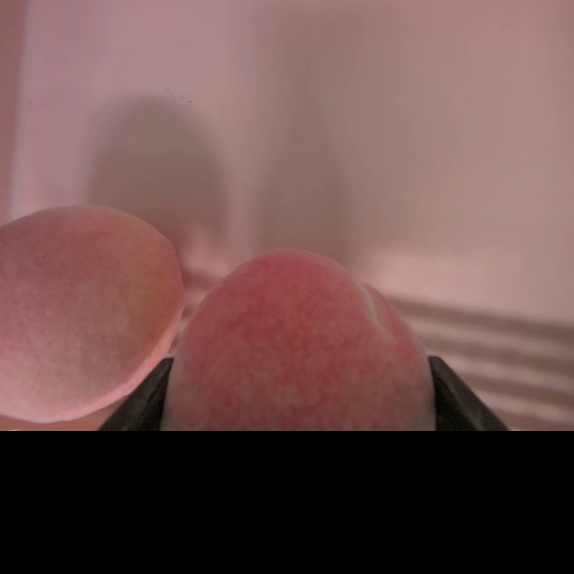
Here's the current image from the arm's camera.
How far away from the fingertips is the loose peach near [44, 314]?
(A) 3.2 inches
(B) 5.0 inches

(A)

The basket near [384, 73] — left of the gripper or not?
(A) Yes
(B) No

(B)

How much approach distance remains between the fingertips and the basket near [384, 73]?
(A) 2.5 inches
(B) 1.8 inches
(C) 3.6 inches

(C)

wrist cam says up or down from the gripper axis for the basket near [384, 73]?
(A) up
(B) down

(A)

